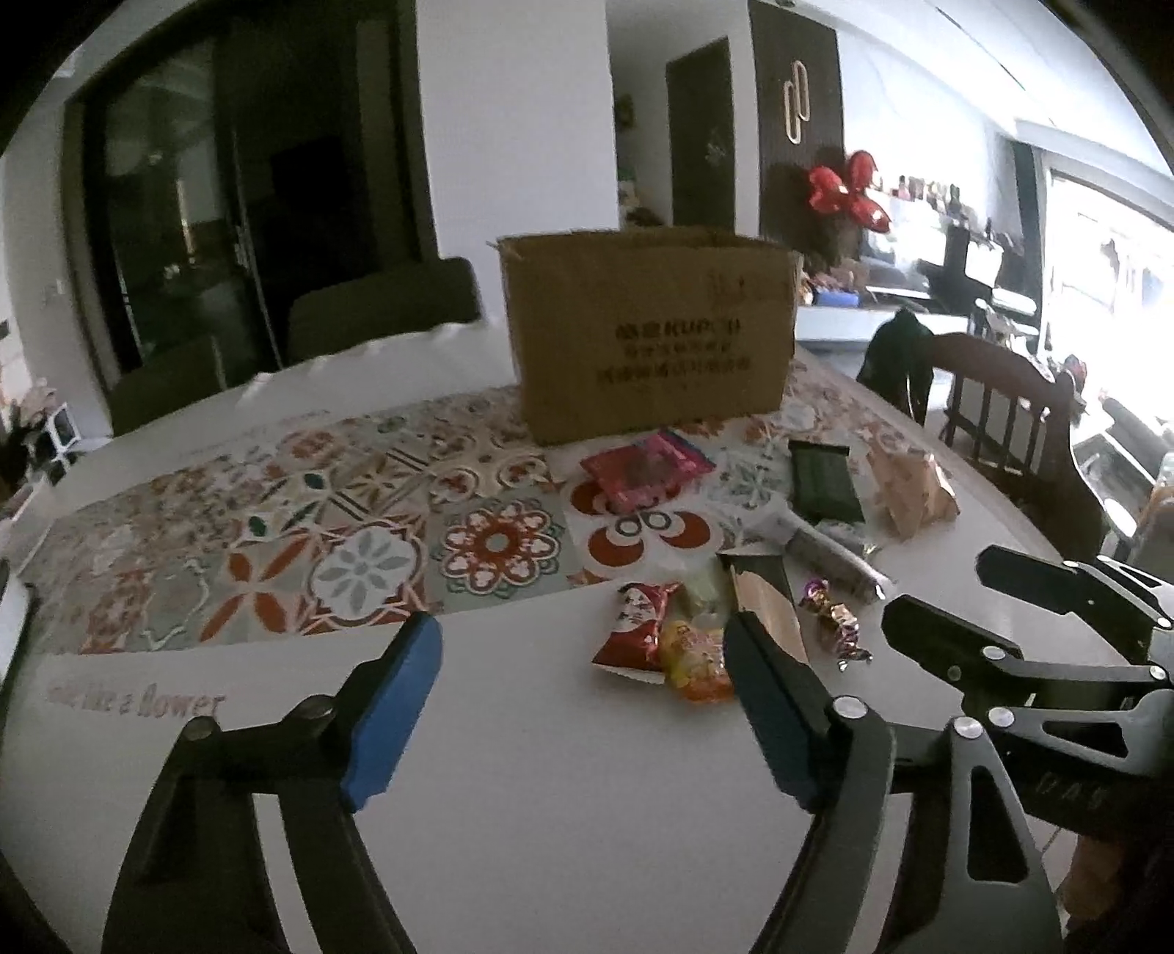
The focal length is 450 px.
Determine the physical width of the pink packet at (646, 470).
4.5 cm
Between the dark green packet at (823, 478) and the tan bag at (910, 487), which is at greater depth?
the dark green packet
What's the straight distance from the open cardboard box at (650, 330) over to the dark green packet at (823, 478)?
16.3 cm
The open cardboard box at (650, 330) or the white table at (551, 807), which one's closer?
the white table
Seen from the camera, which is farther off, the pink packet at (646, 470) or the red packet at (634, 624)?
the pink packet
